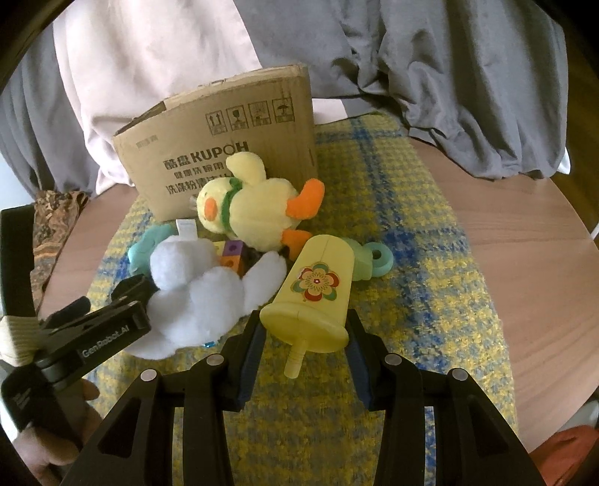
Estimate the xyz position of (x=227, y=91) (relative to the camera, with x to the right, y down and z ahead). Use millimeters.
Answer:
(-65, -144, 154)

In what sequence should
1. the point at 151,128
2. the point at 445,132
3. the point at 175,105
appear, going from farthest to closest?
1. the point at 445,132
2. the point at 175,105
3. the point at 151,128

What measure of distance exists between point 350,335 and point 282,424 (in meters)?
0.105

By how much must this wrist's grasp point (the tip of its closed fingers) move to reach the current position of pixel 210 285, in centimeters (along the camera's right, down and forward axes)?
(-6.8, -1.6, 3.0)

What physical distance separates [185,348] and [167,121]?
219 mm

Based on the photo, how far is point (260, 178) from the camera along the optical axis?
204 millimetres

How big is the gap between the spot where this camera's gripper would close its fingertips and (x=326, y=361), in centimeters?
5.9

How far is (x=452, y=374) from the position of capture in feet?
0.210

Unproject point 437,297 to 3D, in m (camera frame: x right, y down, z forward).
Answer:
(0.121, 0.036, 0.180)

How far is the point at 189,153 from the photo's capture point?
0.672 feet

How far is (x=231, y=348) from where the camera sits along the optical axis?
0.087 meters

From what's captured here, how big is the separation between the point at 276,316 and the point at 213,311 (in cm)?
8.2

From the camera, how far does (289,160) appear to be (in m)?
0.217

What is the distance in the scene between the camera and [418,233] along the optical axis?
0.225 m

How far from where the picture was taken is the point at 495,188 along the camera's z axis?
271 millimetres

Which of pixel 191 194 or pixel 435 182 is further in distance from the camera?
pixel 435 182

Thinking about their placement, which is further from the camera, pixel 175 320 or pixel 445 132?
pixel 445 132

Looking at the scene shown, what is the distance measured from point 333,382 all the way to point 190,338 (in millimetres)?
112

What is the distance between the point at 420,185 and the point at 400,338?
0.692ft

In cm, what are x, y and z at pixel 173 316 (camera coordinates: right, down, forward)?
(-9.4, 4.3, 14.5)

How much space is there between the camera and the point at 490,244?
0.693 ft

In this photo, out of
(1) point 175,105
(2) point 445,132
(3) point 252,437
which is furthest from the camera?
(2) point 445,132

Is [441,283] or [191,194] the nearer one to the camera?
[441,283]

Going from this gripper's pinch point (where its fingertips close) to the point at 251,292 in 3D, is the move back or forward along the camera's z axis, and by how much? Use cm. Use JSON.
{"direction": "forward", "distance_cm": 5.5}

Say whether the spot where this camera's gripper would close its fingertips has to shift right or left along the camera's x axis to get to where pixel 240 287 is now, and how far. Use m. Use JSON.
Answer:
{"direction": "left", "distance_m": 0.051}

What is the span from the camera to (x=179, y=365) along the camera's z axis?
172 millimetres

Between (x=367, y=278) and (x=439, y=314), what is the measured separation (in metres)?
0.073
